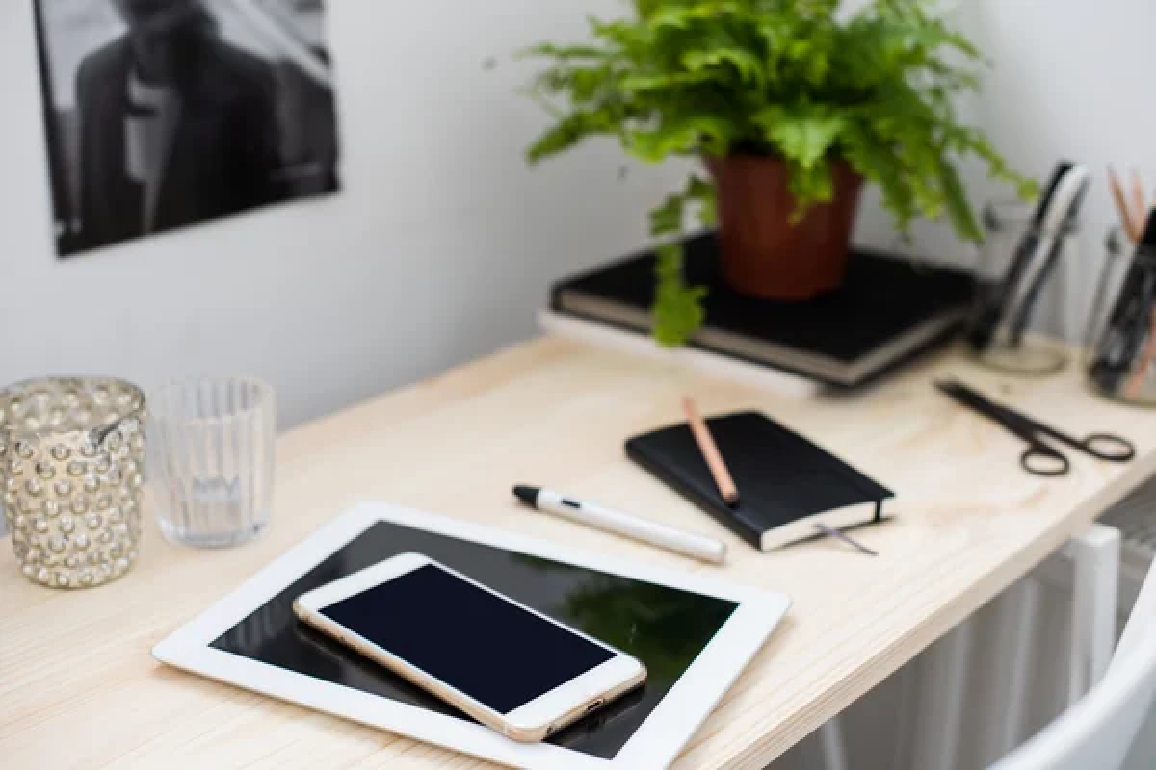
Q1. Which is farther away in this picture, the white smartphone or the scissors?
A) the white smartphone
B) the scissors
A1. B

Q2. distance camera the black notebook seen at (790, 328)
A) 5 feet
B) 3 feet
A2. A

Q3. What distance separates the terracotta flower pot from the camera?
A) 3 feet
B) 5 feet
C) 7 feet
A3. B

Q4. Which is at a greater distance from the camera, the ribbed drinking glass or the pen in holder seen at (1018, 285)?
A) the pen in holder
B) the ribbed drinking glass
A4. A

Q5. What is the depth value of the spot at (889, 274)?
A) 3 feet
B) 5 feet
A5. B

